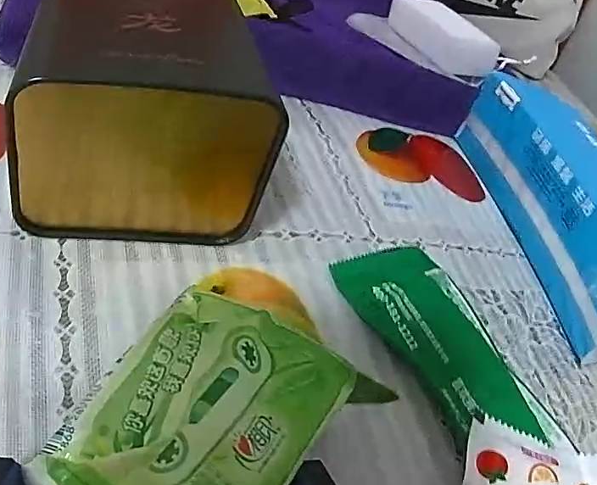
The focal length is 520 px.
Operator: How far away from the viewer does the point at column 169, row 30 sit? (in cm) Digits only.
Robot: 15.6
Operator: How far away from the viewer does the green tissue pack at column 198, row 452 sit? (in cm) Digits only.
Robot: 10.3
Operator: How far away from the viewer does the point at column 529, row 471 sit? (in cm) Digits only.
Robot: 15.0
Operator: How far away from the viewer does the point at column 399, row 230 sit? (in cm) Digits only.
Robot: 23.2
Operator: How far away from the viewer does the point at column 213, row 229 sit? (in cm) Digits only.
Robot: 18.0
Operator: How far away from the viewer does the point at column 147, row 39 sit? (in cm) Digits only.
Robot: 14.8
